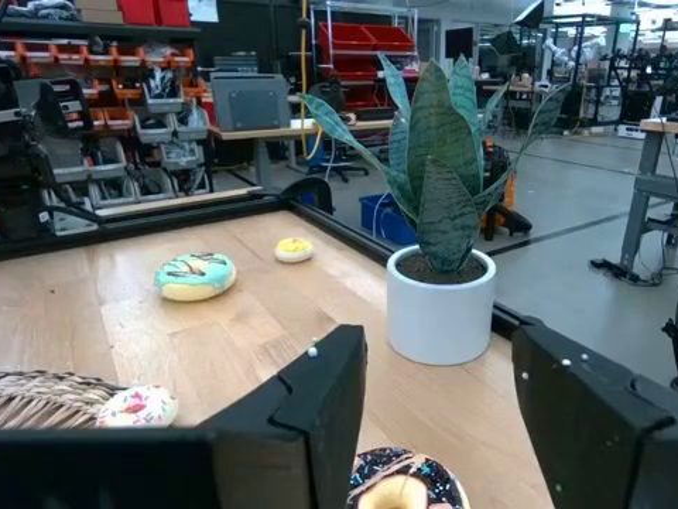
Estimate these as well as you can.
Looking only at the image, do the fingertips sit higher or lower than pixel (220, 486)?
Higher.
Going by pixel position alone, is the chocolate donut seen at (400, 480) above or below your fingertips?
Below.
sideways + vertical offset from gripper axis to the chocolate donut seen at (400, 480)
0.9 cm to the left and 13.9 cm down.
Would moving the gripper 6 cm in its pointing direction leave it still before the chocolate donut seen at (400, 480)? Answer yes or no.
Yes.
